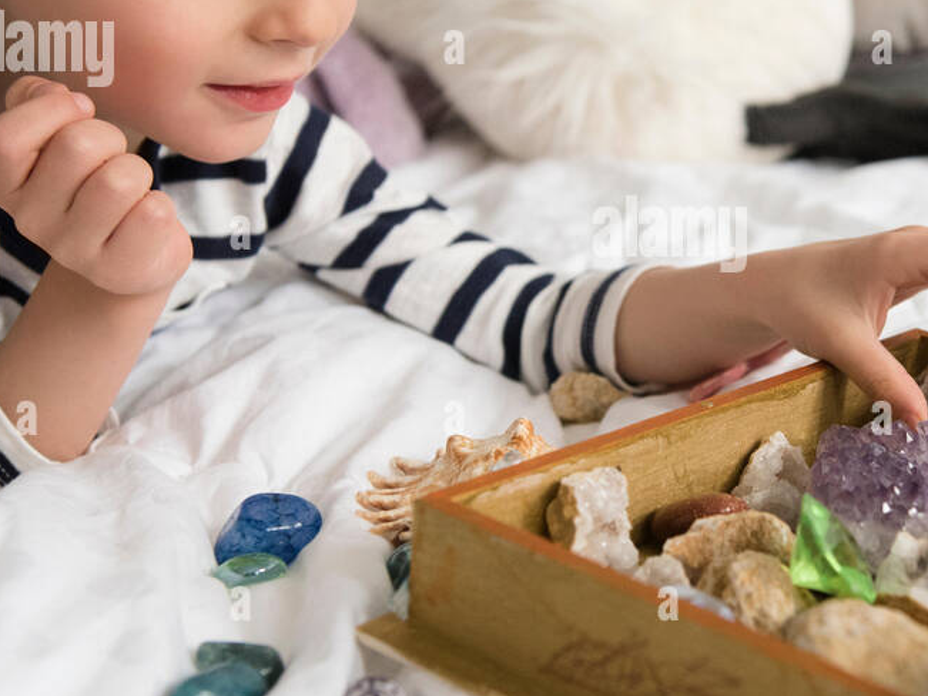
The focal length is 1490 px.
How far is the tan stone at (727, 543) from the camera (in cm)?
65.4
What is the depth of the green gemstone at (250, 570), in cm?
68.5
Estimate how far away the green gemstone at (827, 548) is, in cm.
62.6
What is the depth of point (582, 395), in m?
0.924
